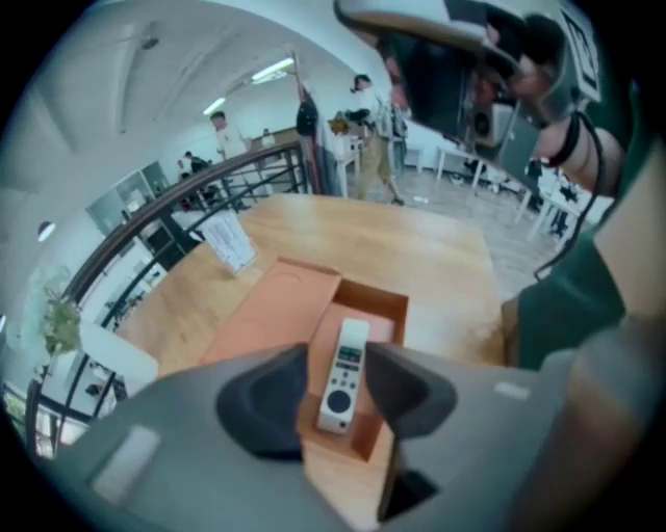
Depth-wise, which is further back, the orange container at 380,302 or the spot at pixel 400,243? I'd go with the spot at pixel 400,243.
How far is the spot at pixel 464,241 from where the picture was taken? It's about 39.6 cm away.
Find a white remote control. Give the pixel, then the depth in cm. 343,365, 20.9 cm
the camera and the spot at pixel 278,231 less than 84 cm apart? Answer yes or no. Yes
